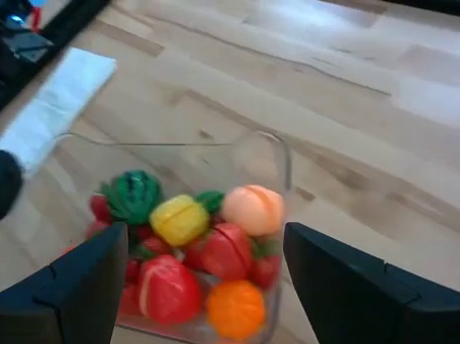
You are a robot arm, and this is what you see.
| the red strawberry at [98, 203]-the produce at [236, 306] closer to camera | produce |
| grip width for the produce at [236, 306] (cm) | 5.0 |
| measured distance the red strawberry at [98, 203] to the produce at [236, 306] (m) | 0.189 |
